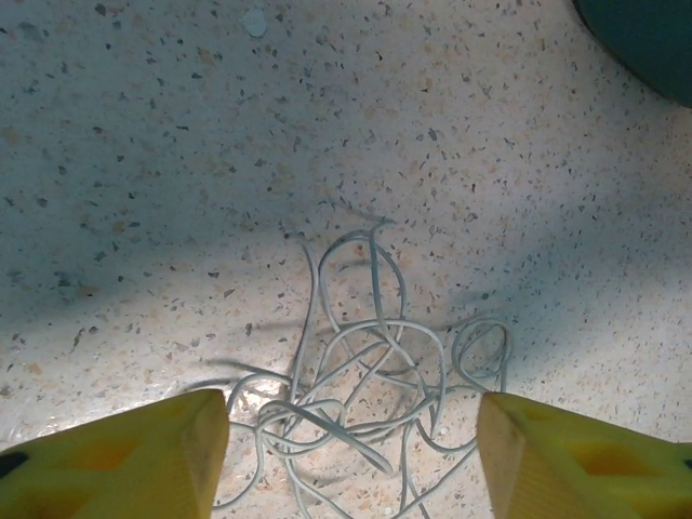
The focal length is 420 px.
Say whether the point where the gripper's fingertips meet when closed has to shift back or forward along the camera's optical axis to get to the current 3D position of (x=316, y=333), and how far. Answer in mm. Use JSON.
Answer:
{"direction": "forward", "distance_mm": 57}

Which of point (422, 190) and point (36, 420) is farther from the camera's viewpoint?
point (422, 190)

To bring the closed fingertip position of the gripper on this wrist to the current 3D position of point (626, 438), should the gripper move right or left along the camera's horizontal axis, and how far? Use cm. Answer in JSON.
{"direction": "right", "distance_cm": 4.5}

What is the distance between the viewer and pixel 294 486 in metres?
0.153

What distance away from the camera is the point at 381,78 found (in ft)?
0.474

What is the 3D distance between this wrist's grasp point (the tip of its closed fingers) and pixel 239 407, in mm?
62

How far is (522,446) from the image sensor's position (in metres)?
0.071

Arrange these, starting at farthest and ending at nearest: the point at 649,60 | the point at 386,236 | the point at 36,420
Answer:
the point at 649,60, the point at 386,236, the point at 36,420

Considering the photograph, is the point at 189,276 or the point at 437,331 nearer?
the point at 189,276

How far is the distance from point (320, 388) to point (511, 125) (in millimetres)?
131

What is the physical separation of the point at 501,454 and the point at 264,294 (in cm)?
8.5

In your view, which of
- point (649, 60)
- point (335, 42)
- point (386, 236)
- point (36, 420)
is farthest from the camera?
point (649, 60)

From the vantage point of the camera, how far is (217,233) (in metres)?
0.129

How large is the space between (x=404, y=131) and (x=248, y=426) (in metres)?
0.117

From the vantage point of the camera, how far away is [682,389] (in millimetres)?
283

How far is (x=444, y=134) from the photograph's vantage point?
0.160 metres

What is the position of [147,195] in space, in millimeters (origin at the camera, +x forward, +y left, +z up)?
(118, 56, 18)

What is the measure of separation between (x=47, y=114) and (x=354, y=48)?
0.091 metres

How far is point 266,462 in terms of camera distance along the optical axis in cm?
14.9

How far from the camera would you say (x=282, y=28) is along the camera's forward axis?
0.127 meters

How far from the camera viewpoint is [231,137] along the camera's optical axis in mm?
126

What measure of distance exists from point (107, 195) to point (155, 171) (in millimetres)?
14

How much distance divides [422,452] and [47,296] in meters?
0.153

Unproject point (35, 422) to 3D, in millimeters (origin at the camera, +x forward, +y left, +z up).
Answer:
(115, 86, -45)

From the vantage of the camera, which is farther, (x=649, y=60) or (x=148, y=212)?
(x=649, y=60)

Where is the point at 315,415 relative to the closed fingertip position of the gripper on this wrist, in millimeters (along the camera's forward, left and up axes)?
(62, 13, -23)

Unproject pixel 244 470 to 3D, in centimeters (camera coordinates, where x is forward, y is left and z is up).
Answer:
(14.6, 3.5, -7.4)
